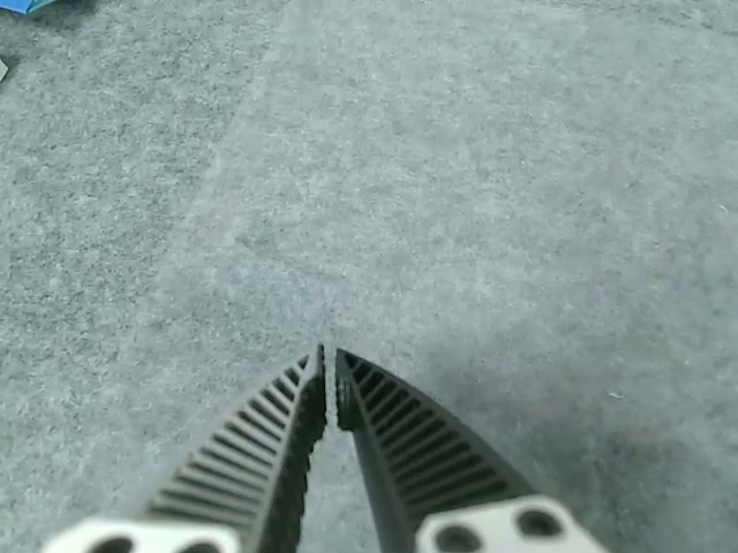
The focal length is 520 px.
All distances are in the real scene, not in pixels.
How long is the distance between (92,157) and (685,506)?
1.018 feet

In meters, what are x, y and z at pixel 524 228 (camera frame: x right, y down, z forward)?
(0.073, -0.023, 0.241)

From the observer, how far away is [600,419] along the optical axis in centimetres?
20.6

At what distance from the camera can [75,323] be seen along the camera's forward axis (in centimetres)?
23.6

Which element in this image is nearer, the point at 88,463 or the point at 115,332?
the point at 88,463

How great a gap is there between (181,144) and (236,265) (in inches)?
3.15

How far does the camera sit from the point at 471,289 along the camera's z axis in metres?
0.230

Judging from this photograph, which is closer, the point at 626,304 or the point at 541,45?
the point at 626,304

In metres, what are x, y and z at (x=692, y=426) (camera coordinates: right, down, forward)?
(0.126, 0.058, 0.203)

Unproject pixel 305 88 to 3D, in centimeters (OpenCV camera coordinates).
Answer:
(-3.4, -10.3, 28.4)

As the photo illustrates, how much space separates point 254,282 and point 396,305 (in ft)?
0.216

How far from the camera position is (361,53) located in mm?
291

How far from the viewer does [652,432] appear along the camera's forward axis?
0.203 m

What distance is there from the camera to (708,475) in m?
0.195

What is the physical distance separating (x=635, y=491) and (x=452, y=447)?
14.3 cm

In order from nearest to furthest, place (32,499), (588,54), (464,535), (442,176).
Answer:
(464,535)
(32,499)
(442,176)
(588,54)

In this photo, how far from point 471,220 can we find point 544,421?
9.4 centimetres

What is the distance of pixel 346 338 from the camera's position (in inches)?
8.84

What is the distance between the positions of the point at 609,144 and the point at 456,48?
98 millimetres

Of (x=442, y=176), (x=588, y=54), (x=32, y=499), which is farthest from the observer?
(x=588, y=54)

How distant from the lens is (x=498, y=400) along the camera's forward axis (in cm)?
21.1

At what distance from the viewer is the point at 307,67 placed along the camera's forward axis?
28.9 cm

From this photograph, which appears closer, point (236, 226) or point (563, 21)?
point (236, 226)
